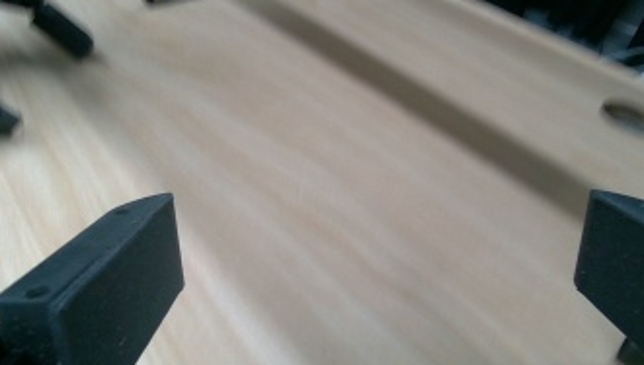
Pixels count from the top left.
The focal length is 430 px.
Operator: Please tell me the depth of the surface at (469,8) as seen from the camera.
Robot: 45.2cm
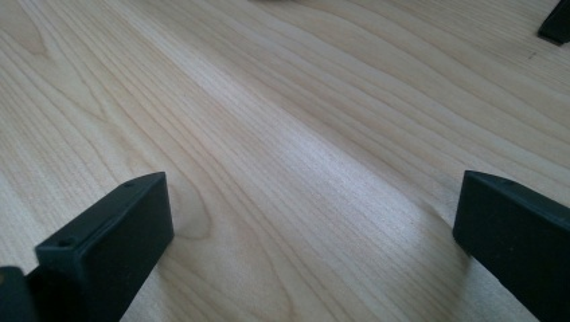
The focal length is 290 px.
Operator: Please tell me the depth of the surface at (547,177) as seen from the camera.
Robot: 10.2cm
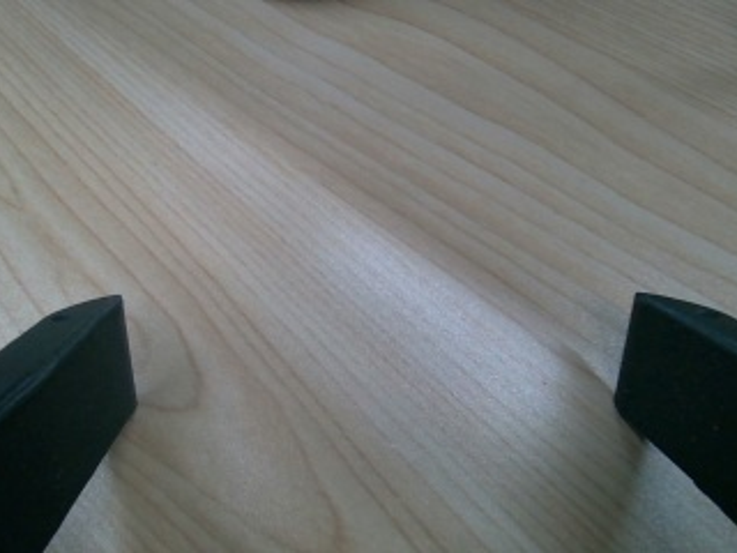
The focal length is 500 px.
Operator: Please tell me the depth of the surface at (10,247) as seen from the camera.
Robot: 9.8cm
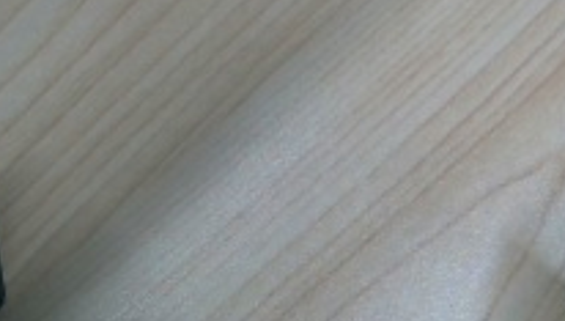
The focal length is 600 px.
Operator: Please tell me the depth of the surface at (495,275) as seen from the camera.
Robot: 10.0cm
